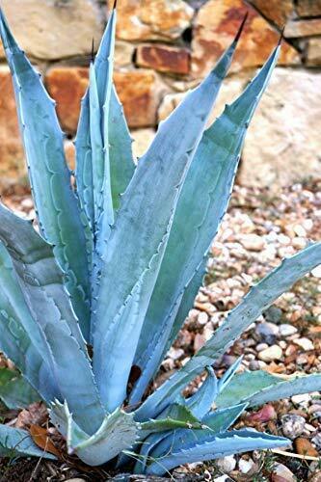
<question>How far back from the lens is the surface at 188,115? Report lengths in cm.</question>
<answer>approximately 152cm</answer>
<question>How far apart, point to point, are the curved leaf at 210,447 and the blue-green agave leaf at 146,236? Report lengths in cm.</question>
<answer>approximately 36cm</answer>
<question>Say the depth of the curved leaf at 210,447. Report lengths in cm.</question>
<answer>approximately 174cm</answer>
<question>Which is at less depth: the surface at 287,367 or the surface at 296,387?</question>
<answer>the surface at 296,387</answer>
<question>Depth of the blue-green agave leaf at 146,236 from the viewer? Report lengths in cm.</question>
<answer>approximately 166cm</answer>
